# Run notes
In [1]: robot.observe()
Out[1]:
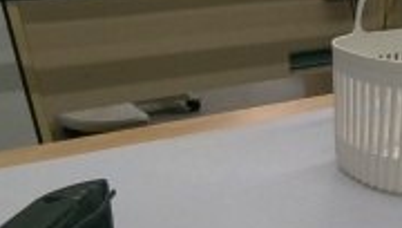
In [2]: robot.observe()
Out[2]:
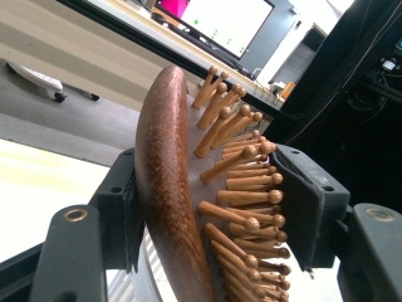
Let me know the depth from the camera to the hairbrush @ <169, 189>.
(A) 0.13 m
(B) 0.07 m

B

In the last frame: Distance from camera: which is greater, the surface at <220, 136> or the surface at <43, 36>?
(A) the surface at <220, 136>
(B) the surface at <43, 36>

B

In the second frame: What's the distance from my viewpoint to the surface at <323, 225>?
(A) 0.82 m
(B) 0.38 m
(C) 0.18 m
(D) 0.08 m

D

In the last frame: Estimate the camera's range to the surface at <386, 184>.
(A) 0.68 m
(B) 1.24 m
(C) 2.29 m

B

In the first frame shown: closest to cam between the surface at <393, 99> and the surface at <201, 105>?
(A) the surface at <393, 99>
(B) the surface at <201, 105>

A

